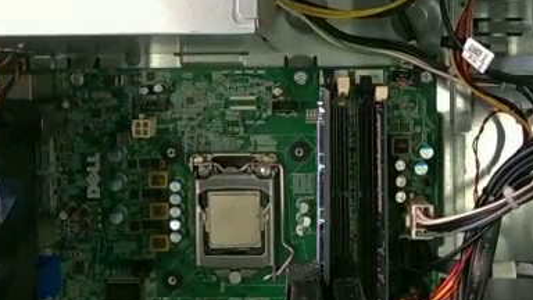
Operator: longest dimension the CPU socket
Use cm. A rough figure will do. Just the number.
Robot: 6
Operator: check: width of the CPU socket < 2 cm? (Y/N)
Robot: N
